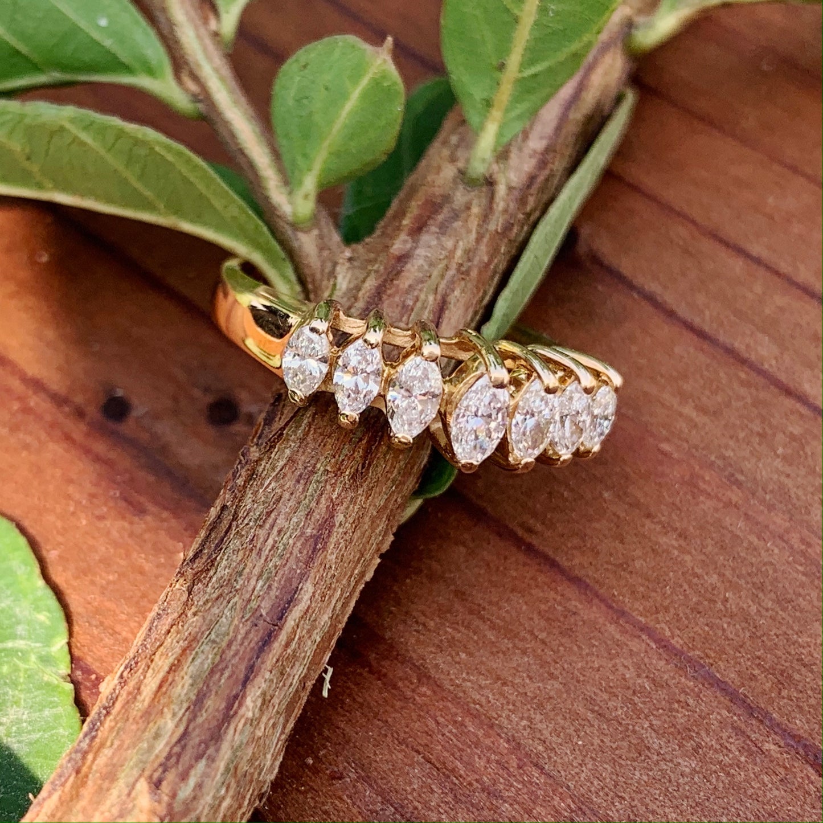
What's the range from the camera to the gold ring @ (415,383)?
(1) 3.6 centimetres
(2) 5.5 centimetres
2
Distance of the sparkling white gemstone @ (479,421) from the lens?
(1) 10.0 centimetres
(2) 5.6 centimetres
2
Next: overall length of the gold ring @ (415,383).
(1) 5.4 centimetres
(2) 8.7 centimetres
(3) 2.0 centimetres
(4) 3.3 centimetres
3
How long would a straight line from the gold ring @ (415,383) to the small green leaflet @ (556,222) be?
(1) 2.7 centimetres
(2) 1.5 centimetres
2
